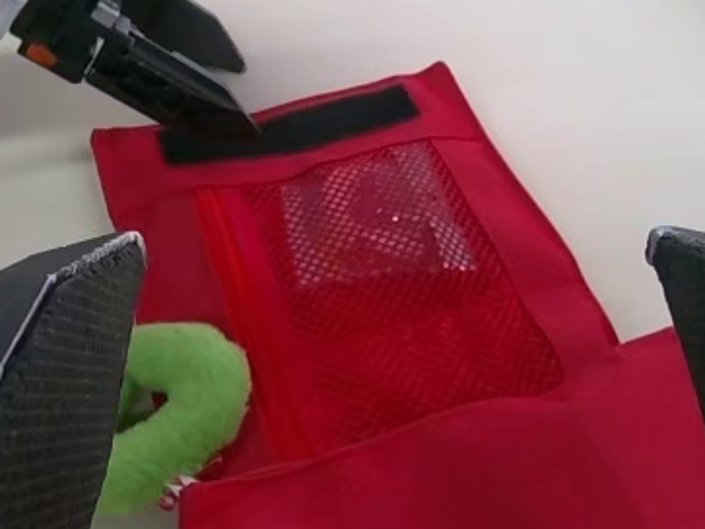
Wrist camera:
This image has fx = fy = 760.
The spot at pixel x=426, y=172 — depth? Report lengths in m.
Roughly 0.337 m from the viewpoint.
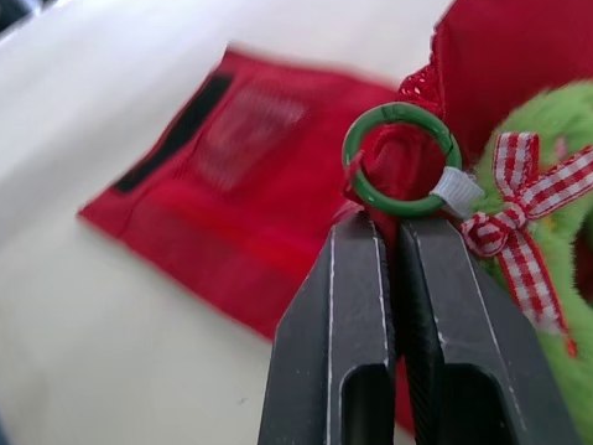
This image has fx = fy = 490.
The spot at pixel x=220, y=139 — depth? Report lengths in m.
Roughly 0.335 m from the viewpoint.
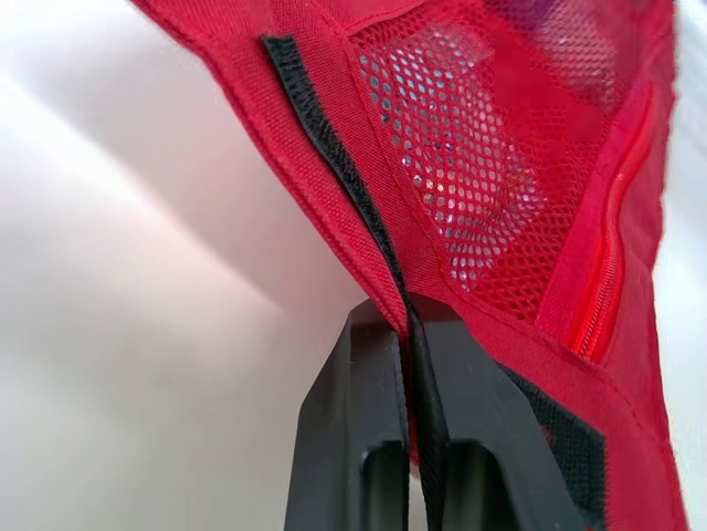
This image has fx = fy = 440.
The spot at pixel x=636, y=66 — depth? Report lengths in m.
Roughly 0.186 m from the viewpoint.
